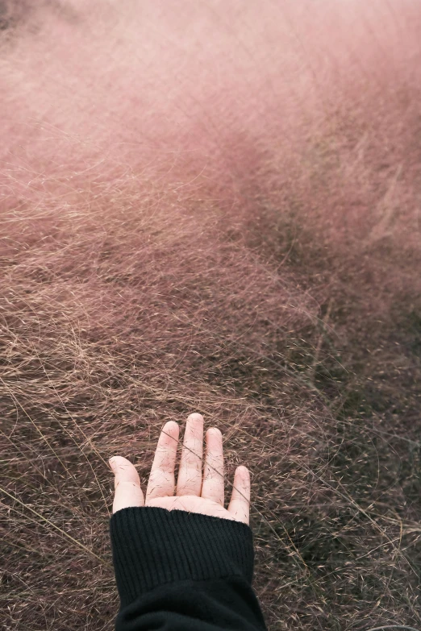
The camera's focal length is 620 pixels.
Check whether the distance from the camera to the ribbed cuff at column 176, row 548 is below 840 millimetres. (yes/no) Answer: yes
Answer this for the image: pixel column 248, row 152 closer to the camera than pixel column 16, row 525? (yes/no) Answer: no
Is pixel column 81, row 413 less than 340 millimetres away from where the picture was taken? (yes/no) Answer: no
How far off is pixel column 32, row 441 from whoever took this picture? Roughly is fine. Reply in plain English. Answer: The camera is separated from pixel column 32, row 441 by 631 millimetres.
